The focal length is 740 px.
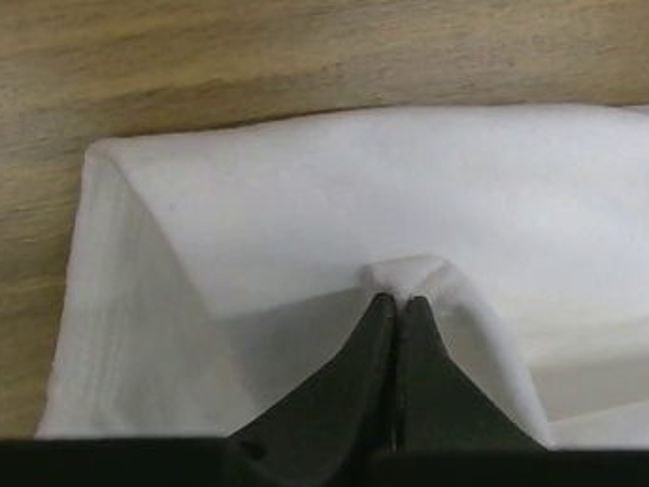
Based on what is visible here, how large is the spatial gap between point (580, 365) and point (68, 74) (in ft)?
0.457

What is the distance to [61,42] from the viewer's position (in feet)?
0.502

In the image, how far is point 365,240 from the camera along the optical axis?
167 mm

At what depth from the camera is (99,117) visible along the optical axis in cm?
15.7

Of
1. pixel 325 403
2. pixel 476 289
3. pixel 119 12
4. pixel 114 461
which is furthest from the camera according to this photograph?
pixel 476 289

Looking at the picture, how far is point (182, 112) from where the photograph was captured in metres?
0.161

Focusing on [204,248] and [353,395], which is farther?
[204,248]

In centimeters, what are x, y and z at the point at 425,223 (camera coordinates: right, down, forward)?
(2.3, -0.5, 16.9)

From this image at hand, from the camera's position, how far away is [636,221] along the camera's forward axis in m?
0.181

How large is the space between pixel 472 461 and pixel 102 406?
14.5 centimetres

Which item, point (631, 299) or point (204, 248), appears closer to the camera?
point (204, 248)

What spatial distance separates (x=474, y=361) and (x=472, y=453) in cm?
14.1

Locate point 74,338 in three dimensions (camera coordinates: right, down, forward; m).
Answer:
(-0.051, 0.020, 0.161)

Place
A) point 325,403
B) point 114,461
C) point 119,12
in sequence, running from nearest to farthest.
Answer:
point 114,461 < point 325,403 < point 119,12

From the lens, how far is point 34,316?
0.163m

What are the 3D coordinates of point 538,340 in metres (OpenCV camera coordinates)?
(0.055, 0.025, 0.185)

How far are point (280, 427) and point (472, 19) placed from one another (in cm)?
12.0

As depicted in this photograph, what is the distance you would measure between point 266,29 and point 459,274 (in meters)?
0.071

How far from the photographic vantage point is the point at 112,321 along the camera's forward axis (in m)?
0.163

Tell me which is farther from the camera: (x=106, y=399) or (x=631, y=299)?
(x=631, y=299)

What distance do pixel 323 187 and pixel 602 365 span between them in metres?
0.091

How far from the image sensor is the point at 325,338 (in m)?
0.171

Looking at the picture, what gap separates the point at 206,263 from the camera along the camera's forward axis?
160mm
